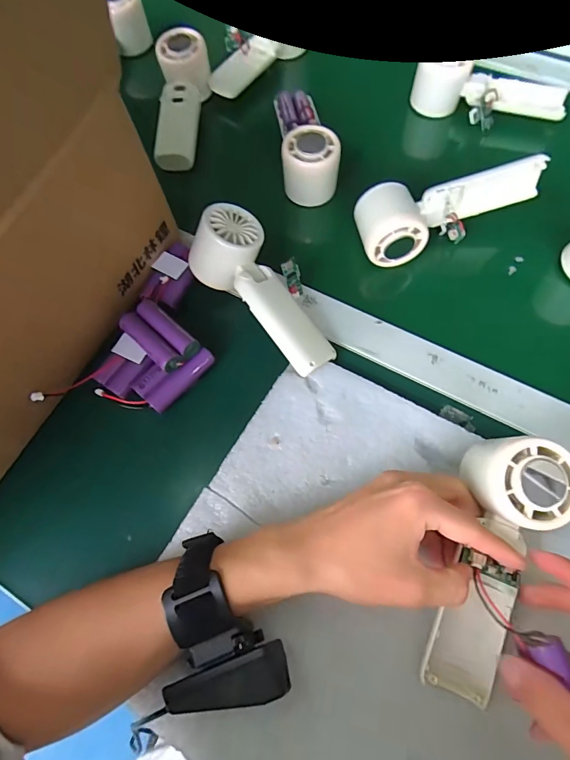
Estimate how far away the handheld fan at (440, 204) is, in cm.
39.4
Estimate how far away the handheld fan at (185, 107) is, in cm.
48.3
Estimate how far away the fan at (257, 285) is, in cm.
36.5
